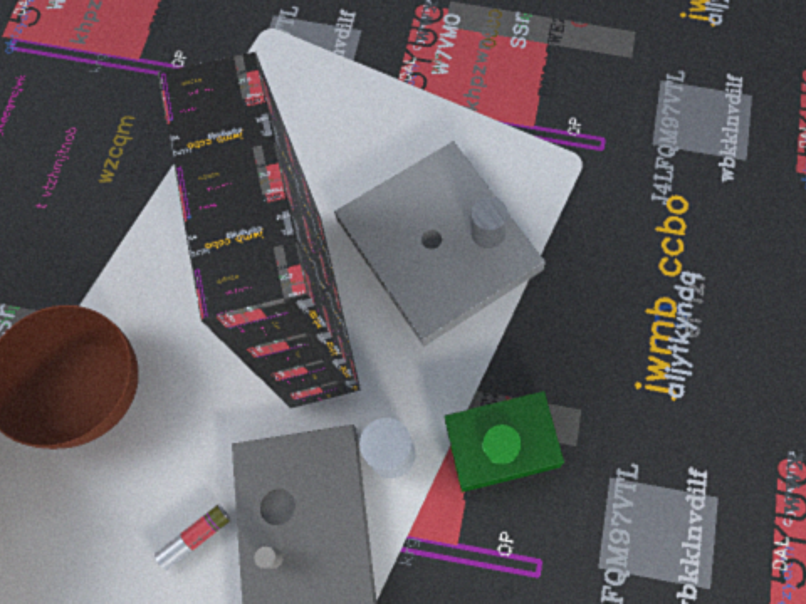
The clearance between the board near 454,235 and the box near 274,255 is 1cm.
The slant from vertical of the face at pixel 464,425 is 90 deg.
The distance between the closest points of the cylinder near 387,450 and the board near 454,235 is 6cm.
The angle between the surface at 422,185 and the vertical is 90 deg.
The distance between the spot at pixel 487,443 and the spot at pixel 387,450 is 7cm.
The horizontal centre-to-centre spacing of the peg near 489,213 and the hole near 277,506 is 24cm.
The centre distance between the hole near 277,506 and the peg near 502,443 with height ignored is 15cm.
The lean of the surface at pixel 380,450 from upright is 90 deg.
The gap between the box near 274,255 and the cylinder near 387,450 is 3cm.
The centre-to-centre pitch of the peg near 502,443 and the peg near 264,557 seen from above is 16cm.
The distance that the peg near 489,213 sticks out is 3cm.
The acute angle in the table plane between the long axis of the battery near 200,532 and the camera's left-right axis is 38 deg.
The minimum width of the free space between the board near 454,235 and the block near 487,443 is 6cm.
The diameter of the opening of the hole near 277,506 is 2cm.
